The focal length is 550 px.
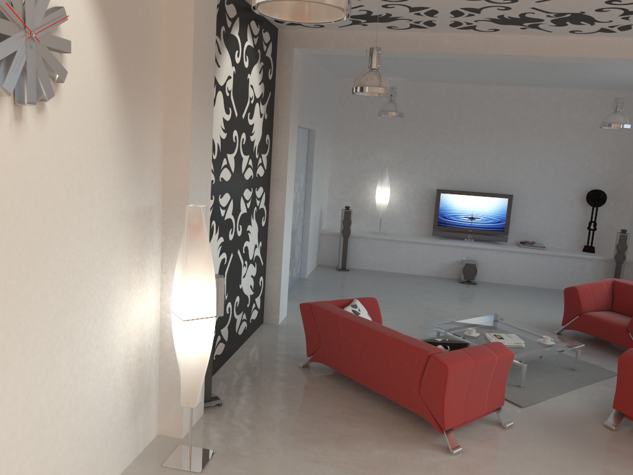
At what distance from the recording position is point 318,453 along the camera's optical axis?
13.1 feet

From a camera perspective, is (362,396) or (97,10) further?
(362,396)

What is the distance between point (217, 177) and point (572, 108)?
751 centimetres

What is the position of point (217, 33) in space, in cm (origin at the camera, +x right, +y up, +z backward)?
(-82, 168, -453)

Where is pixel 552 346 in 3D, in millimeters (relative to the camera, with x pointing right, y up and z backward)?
(2487, -1148, -5766)

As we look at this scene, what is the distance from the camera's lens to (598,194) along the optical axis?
31.6 ft

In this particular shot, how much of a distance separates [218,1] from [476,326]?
4.35 m

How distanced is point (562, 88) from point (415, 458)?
7994 mm

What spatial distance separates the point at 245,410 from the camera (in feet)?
15.0

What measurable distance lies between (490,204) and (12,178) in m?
8.85

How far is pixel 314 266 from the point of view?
10009mm

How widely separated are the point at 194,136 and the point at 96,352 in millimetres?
1546

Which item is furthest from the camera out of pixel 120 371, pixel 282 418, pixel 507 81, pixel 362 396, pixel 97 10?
pixel 507 81

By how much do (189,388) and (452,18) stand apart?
4124mm

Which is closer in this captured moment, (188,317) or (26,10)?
(26,10)

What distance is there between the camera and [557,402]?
5114 mm

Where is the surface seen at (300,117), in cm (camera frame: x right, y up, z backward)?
(-22, 171, -780)

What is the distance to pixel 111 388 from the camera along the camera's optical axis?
134 inches

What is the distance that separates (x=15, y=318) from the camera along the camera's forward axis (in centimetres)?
251

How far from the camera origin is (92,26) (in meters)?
2.87

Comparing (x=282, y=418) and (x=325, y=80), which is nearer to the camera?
(x=282, y=418)

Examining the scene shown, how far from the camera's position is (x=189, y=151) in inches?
147

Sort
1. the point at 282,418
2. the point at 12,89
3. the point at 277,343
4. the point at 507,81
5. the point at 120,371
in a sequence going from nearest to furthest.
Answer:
the point at 12,89
the point at 120,371
the point at 282,418
the point at 277,343
the point at 507,81
